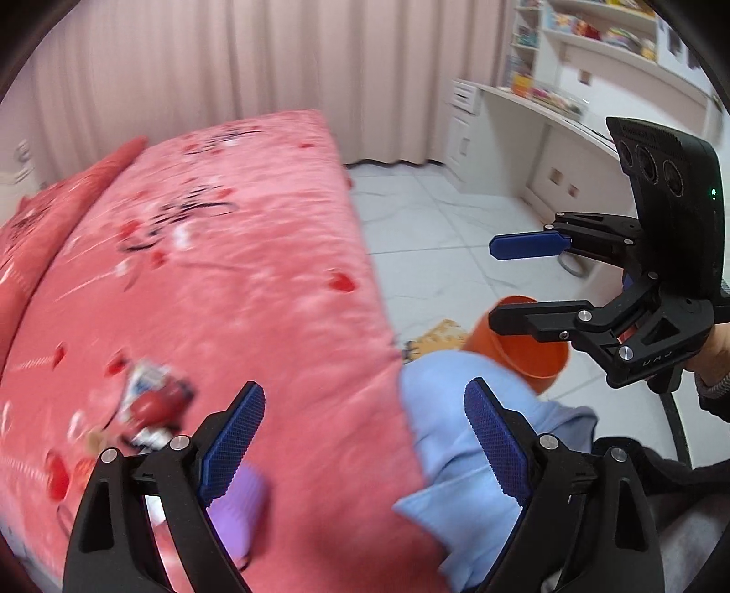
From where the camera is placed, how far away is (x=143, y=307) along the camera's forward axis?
13.32 inches

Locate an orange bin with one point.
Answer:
(520, 342)

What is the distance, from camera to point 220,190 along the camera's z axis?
21.66 inches

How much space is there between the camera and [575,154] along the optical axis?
3.537 feet

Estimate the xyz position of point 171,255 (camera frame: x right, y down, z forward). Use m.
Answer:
(-0.340, -0.104, 0.410)

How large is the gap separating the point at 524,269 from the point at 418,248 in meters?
0.527

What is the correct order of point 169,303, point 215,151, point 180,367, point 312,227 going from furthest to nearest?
point 215,151 > point 312,227 > point 169,303 > point 180,367

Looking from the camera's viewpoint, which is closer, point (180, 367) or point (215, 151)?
point (180, 367)

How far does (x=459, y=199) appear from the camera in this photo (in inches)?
60.02

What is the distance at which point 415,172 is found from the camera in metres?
1.720

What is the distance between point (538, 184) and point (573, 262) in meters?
0.633

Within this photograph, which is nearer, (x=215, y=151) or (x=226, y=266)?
(x=226, y=266)

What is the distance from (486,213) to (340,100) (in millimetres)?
1112

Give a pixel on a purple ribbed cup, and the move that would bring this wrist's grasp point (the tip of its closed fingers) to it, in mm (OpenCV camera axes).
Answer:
(240, 507), offset (-88, 105, 24)

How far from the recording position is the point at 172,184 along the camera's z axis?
0.619 metres

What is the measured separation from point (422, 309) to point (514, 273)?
0.532 metres

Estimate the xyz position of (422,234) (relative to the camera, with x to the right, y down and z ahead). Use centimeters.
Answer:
(28.5, -37.8, 128.3)

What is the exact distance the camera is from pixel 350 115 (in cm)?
142.5

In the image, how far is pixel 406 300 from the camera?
1.030 m
